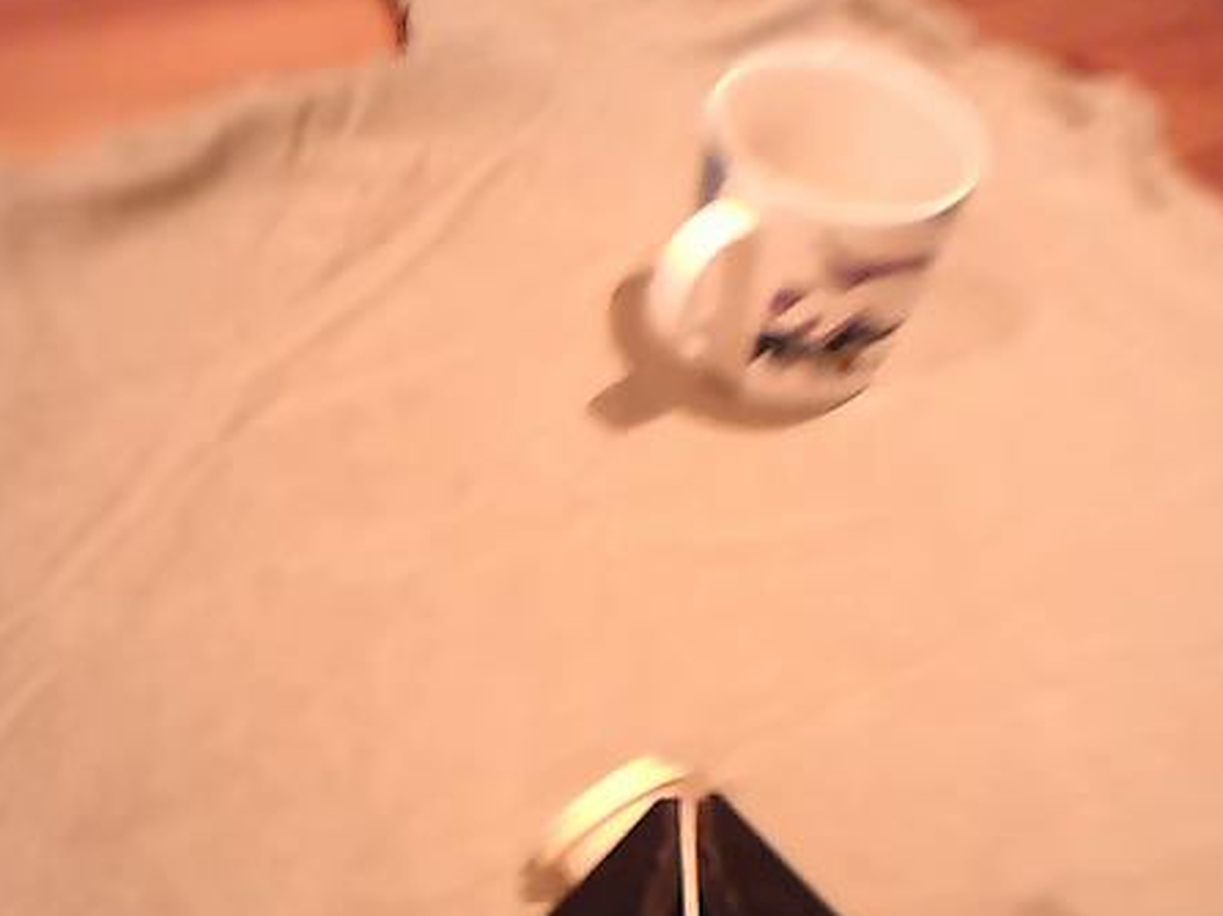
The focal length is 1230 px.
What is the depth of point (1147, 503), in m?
0.39
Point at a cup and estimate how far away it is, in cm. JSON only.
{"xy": [843, 160], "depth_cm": 40.4}
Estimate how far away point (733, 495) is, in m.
0.37
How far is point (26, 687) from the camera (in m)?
0.29
